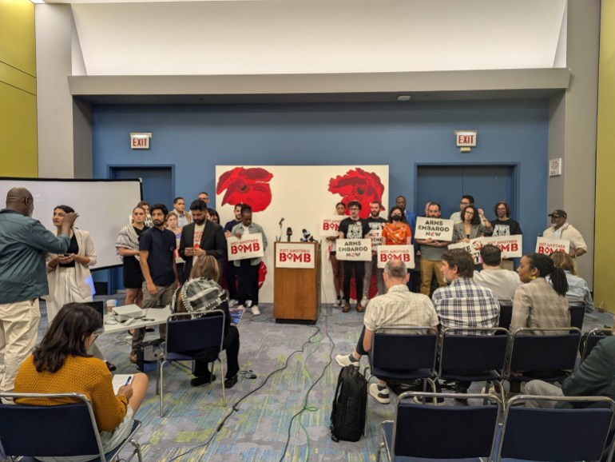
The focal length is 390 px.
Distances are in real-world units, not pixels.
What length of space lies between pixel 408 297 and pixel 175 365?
2.72m

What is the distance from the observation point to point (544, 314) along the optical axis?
3119mm

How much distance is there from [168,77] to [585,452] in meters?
7.36

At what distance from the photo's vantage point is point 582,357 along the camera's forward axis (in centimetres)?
309

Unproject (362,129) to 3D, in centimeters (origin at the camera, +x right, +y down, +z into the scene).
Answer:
(105, -195, 754)

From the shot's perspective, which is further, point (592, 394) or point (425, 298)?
point (425, 298)

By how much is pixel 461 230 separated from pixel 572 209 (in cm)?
220

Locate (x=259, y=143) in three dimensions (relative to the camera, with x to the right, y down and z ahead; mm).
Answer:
(-944, -1708, 7684)

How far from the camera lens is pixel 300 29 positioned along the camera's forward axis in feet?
23.0

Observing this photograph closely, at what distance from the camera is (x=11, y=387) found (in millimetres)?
3322

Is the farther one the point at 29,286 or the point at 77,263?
the point at 77,263

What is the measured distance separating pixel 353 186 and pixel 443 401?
432 centimetres

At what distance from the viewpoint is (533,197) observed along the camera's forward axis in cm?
747

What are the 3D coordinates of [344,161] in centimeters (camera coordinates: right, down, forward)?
(72, -135, 761)

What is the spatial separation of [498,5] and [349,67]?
2699mm

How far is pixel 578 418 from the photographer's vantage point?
1.74 metres

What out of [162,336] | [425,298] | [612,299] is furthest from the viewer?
[612,299]

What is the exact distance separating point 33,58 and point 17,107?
1000mm

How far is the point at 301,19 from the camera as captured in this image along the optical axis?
6945 mm

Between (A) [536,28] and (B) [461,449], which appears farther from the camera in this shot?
(A) [536,28]

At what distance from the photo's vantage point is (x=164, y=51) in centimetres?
730

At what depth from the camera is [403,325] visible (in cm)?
293

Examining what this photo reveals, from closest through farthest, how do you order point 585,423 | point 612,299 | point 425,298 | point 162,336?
point 585,423 → point 425,298 → point 162,336 → point 612,299
